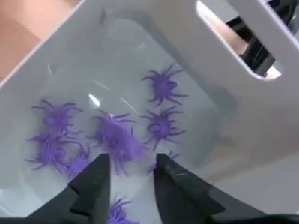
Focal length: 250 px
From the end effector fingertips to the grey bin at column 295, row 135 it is 0.091 m.
